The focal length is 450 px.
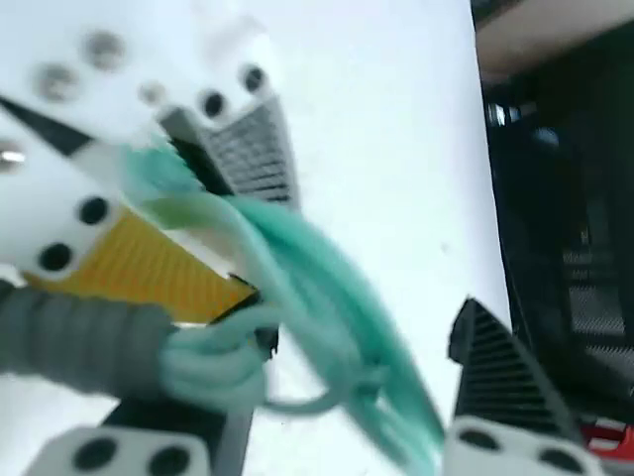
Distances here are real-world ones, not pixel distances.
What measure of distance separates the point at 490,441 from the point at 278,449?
26.4cm

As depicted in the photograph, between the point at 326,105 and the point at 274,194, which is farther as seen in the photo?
the point at 326,105

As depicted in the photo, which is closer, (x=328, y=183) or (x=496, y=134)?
(x=328, y=183)

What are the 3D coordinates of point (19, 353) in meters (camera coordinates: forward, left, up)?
(0.083, 0.057, -0.021)

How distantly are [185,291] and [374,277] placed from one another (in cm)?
28.7

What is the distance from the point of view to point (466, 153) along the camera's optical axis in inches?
19.04

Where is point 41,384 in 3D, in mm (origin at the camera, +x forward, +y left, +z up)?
(227, 145, -74)

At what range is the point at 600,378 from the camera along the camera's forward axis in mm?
566

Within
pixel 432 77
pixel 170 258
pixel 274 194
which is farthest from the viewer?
pixel 432 77

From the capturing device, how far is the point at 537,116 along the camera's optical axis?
0.63m

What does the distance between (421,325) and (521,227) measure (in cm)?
30.7

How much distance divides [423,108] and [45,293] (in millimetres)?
413

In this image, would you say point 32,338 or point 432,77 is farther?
point 432,77

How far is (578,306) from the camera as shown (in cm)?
57.6

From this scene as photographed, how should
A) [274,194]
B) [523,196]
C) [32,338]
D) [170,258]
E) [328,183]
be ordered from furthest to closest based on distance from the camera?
[523,196] > [328,183] > [274,194] > [170,258] > [32,338]

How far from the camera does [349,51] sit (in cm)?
39.1

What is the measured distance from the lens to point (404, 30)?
1.440ft

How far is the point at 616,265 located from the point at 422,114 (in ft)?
0.98

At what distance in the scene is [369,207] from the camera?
38.8 centimetres

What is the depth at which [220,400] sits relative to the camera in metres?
0.08

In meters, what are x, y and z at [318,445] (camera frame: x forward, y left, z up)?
(0.328, 0.006, -0.152)

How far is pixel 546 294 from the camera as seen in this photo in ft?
2.01

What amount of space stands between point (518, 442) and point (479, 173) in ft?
1.49
